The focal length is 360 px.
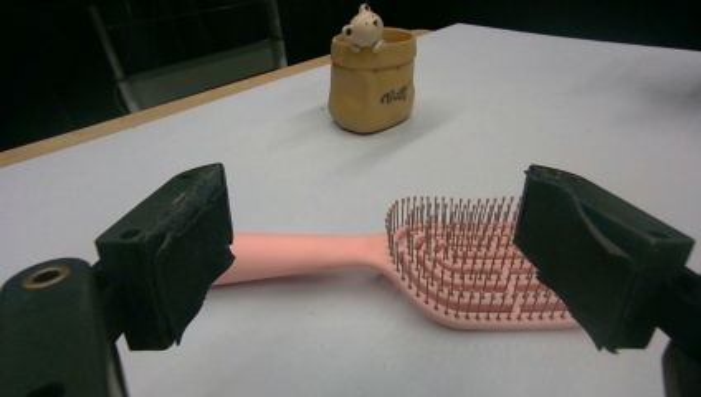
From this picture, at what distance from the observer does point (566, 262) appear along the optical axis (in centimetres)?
8.1

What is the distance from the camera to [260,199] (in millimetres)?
263

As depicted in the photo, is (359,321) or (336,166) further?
(336,166)

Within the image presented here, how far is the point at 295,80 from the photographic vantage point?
0.480 metres

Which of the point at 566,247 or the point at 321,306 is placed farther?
the point at 321,306

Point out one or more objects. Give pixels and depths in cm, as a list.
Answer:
- pot (372,80): 30.7 cm
- brush (430,265): 17.9 cm

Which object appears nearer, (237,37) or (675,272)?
(675,272)

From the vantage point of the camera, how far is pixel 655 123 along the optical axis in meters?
0.332

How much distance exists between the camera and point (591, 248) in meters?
0.073

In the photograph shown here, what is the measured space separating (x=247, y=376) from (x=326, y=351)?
36 mm

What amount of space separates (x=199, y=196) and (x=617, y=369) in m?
0.179

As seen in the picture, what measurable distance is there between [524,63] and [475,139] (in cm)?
25.2

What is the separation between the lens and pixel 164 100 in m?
1.591

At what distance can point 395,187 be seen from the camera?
26.7cm

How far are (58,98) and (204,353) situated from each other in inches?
63.13

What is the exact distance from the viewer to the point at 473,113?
0.368 meters

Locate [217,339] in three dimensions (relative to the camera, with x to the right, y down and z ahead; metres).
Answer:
(-0.064, 0.068, 0.173)

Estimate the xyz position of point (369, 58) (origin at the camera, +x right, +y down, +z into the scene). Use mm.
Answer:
(16, -116, 298)
